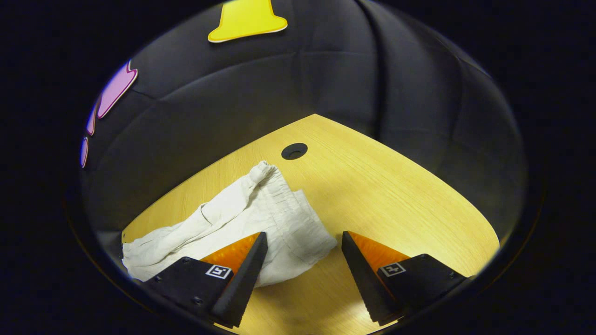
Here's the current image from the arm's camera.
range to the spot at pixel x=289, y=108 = 13.9 inches
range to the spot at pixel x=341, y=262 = 4.9 inches
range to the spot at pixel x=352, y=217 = 6.5 inches
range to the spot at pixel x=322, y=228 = 6.2 inches
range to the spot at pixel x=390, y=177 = 7.7 inches
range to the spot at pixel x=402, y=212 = 5.8 inches
